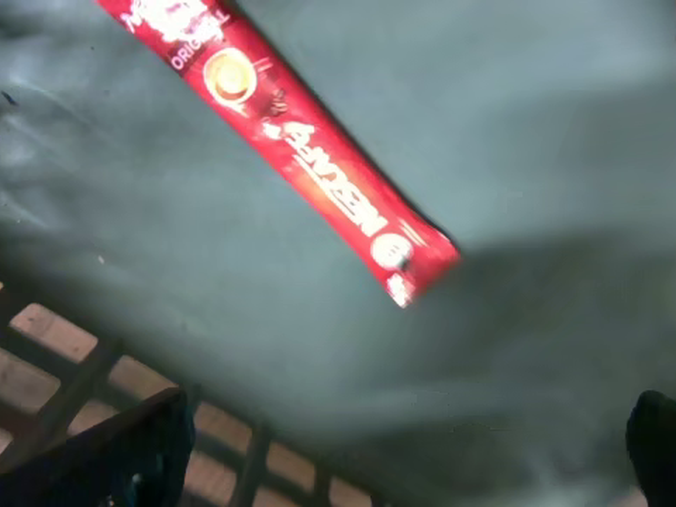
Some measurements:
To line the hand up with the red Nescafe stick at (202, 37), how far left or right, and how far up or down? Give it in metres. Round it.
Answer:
left 0.06 m, up 0.07 m
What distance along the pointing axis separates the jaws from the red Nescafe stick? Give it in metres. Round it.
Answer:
0.09 m
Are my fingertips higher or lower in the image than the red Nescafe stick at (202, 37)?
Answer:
lower
